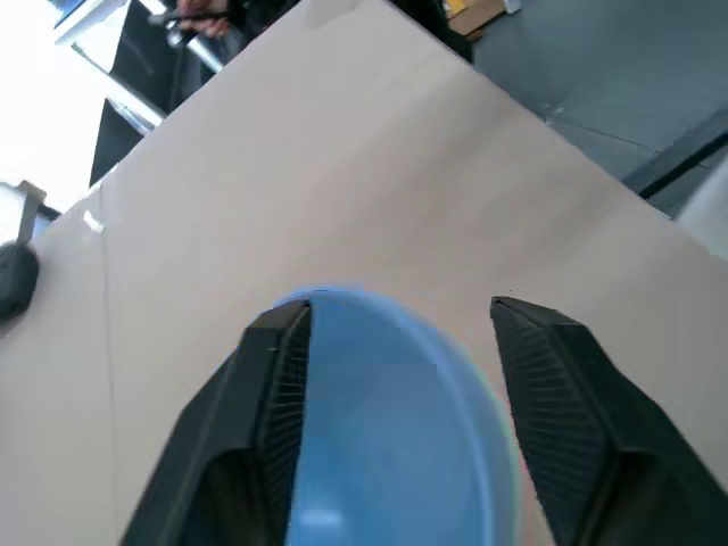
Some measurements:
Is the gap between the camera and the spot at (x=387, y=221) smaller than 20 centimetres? no
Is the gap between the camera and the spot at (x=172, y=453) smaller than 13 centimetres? yes
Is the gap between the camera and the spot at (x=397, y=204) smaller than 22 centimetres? no
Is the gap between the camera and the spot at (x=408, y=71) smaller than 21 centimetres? no
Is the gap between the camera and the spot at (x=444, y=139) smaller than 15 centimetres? no
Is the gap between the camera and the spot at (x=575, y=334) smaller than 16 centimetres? yes
